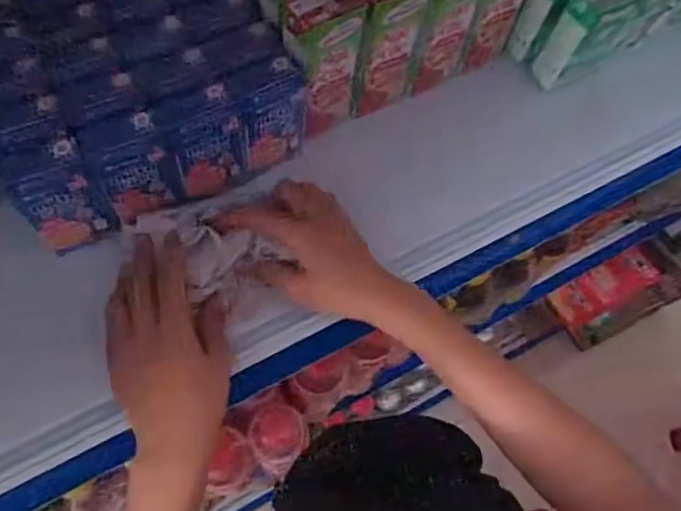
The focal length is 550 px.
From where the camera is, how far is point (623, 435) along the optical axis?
1.45m

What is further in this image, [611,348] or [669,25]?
[611,348]

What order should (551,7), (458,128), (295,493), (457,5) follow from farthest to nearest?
(458,128) > (551,7) > (457,5) > (295,493)

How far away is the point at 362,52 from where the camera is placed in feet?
1.32

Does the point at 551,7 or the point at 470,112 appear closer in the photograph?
the point at 551,7

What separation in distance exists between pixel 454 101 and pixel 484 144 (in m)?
0.05

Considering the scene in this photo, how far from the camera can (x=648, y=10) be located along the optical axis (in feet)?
1.55

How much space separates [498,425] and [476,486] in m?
0.05

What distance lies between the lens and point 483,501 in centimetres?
37.4

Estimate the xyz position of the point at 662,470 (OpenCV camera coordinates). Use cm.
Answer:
(79.6, 53.6, 141.6)

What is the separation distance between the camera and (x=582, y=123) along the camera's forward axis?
1.741 feet

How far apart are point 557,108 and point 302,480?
1.345ft

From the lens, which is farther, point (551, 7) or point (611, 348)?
point (611, 348)

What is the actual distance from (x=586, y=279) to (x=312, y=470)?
0.78m

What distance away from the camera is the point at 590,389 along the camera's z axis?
4.765 ft

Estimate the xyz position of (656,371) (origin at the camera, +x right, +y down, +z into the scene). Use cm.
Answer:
(75.0, 27.8, 135.9)

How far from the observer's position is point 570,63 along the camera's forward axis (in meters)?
0.47

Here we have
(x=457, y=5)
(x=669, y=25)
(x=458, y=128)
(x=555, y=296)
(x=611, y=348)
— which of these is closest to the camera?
(x=457, y=5)

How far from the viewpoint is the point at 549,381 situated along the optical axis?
4.897 ft

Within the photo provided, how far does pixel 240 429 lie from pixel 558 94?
0.46 m

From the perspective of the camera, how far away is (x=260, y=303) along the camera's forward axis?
1.274 feet

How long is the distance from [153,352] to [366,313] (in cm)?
14.3

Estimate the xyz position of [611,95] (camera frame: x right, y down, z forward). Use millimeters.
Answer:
(249, -148, 524)
